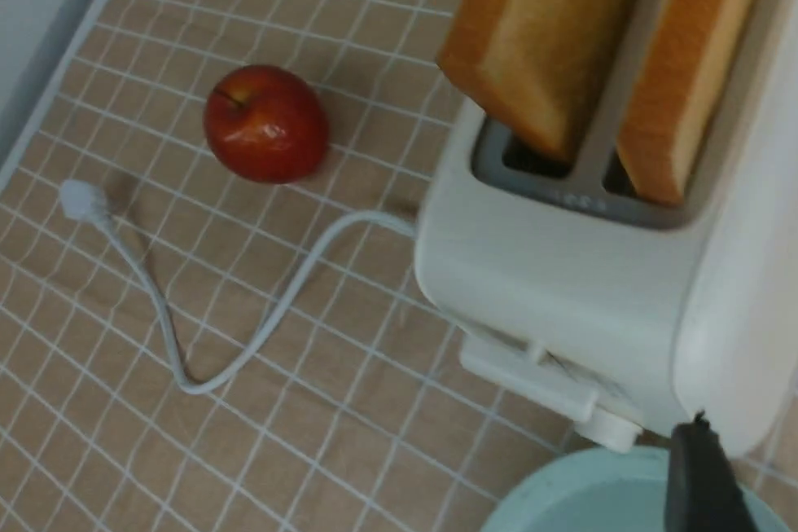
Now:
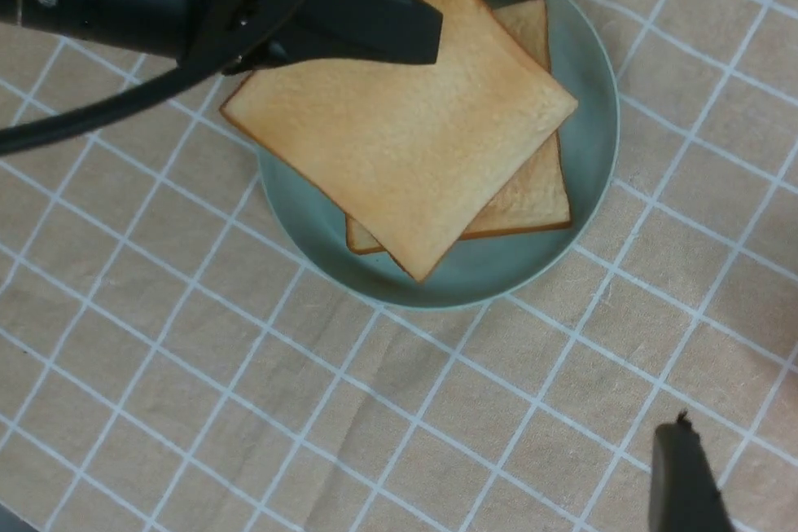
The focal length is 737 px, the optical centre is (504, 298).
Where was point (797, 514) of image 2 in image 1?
out of view
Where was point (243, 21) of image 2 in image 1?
moved
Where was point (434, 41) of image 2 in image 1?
moved
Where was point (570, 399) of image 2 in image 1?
out of view
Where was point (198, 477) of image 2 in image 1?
out of view
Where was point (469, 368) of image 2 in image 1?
out of view
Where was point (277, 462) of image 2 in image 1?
out of view
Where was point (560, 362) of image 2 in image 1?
out of view
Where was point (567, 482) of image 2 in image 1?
out of view
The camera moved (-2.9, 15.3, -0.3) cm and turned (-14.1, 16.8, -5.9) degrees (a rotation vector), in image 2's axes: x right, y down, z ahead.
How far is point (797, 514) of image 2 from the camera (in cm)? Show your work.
Match in image 1: out of view, so can't triangulate
Depth ≈ 35.9 cm
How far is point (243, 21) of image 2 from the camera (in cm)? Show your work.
Match in image 1: it moved, so can't triangulate
Depth ≈ 23.2 cm
